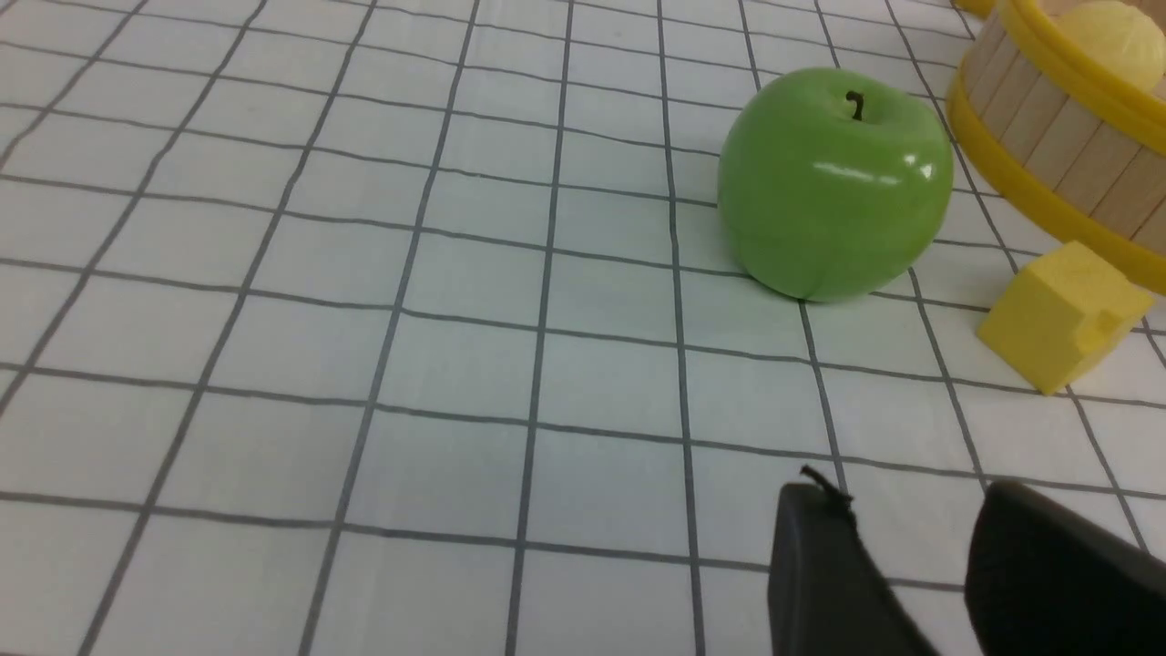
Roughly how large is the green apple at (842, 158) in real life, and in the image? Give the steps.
True span ≈ 7.8 cm
Edges: (786, 294), (875, 81)
Span in pixels = √((875 − 786)² + (294 − 81)²) = 231 px
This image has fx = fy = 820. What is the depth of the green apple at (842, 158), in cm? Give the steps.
Depth = focal length × true span ÷ span in pixels = 820 × 7.8 ÷ 231 = 27.7 cm
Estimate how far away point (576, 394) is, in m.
0.263
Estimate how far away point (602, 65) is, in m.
0.403
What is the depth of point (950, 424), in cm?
28.2
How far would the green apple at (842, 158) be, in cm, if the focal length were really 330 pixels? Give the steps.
Depth = focal length × true span ÷ span in pixels = 330 × 7.8 ÷ 231 = 11.1 cm
